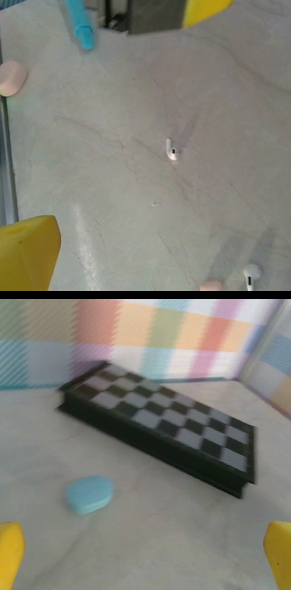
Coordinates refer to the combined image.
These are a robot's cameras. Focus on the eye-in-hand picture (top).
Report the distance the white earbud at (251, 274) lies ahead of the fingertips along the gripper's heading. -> 10.2 cm.
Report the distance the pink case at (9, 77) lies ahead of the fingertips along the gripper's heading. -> 34.9 cm.
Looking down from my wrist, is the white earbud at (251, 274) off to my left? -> Nope.
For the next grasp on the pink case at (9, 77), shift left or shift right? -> Left.
